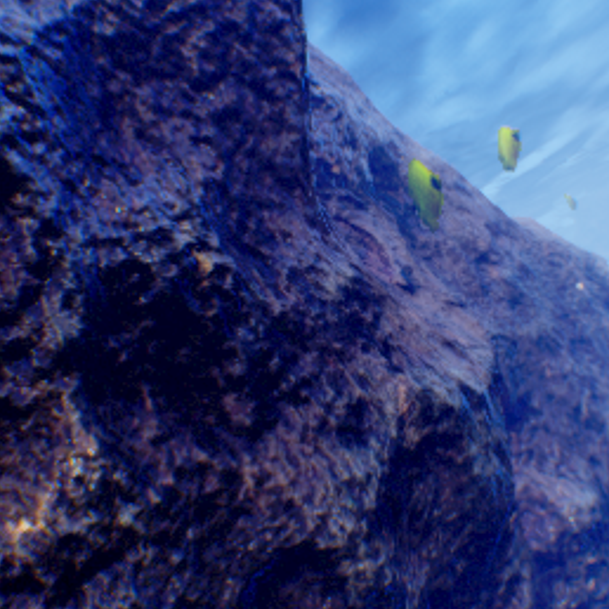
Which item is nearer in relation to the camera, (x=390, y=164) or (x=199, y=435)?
(x=199, y=435)

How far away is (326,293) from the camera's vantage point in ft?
12.0

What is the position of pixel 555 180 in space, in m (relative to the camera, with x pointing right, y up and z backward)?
(11.12, 5.46, -31.85)

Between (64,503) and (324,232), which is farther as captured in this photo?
(324,232)

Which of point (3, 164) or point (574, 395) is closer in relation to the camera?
point (3, 164)

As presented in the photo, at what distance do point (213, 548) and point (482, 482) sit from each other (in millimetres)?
1603

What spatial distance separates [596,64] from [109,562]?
21335 millimetres

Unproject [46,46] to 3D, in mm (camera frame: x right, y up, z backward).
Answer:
(-944, 971, -2935)

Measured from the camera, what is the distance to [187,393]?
296 cm

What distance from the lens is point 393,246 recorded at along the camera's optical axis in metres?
5.50

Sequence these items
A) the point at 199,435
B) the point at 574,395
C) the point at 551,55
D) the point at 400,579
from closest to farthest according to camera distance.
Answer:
1. the point at 199,435
2. the point at 400,579
3. the point at 574,395
4. the point at 551,55

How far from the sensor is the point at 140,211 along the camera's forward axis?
2.99 metres

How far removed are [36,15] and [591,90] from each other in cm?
2246

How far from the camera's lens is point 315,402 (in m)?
3.27

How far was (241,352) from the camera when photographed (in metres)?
3.14

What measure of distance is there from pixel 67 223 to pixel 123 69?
33.2 inches

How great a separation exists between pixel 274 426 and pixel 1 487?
106 centimetres

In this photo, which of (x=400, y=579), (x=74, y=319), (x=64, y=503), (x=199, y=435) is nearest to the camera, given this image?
(x=64, y=503)

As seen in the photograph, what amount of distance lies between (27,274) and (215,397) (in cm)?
85

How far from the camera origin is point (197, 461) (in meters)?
2.87

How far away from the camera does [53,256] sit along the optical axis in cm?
267

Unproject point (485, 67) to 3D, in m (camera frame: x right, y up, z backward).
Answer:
(4.35, 5.66, -17.38)

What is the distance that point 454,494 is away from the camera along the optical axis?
12.4ft
